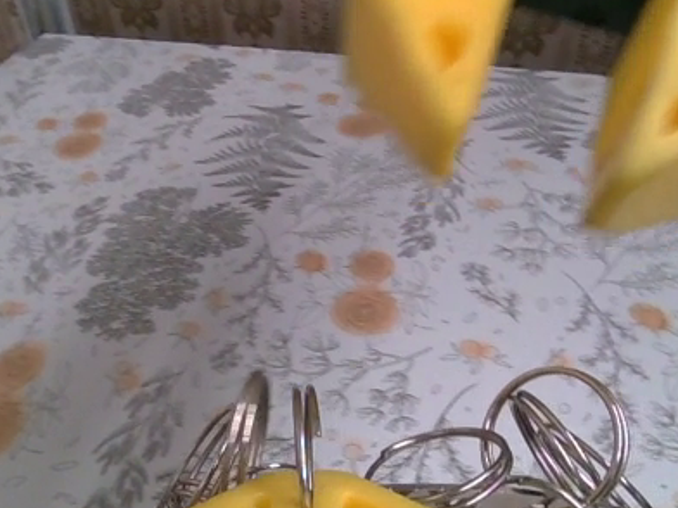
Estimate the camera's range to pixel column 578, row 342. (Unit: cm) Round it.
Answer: 38 centimeters
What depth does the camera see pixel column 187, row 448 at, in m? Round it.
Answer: 0.33 meters
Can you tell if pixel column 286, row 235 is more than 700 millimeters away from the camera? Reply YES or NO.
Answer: NO
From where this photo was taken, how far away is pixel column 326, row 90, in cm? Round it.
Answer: 62 centimeters
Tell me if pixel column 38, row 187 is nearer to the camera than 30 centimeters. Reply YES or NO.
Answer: NO
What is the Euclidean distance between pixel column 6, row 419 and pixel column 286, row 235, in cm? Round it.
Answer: 21 centimeters
